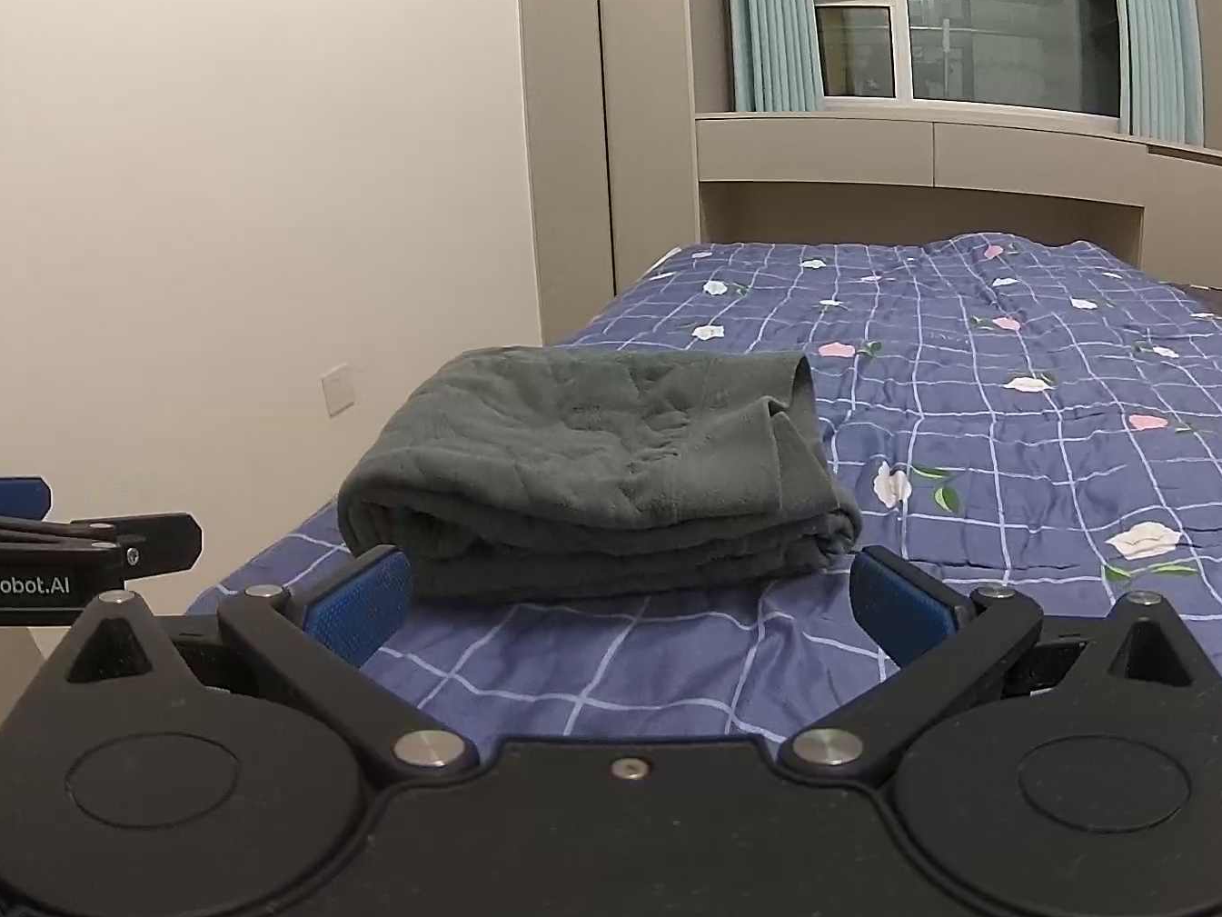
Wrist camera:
[request] Find the depth of the pants. (Unit: mm) Say it as you would aloud.
[reply] three hundred nineteen millimetres
[request] Give the true size of the pants along its longest axis. (Unit: mm) Say it as you would aloud.
[reply] two hundred forty-one millimetres
